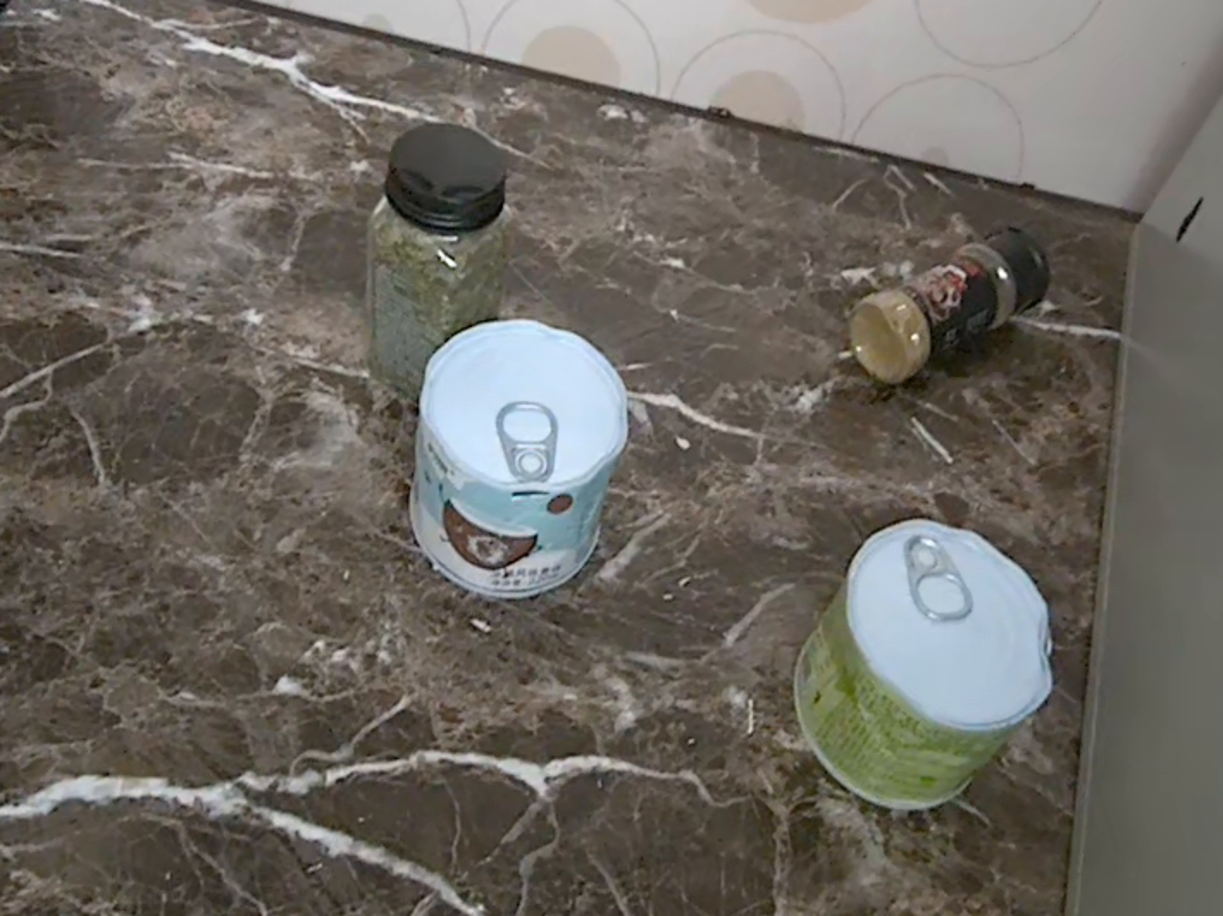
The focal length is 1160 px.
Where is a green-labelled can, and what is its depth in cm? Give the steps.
Position in the image: (925, 679)
Endpoints: (826, 765), (1010, 562)
Size in the image = sqrt((1010 - 826)^2 + (765 - 562)^2) = 274 px
Actual size ≈ 9.3 cm
Distance from the camera = focal length * actual size / size in the image = 1160 * 9.3 / 274 = 39.4 cm
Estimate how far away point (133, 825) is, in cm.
35.8
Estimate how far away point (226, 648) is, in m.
0.40
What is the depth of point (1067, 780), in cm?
43.6
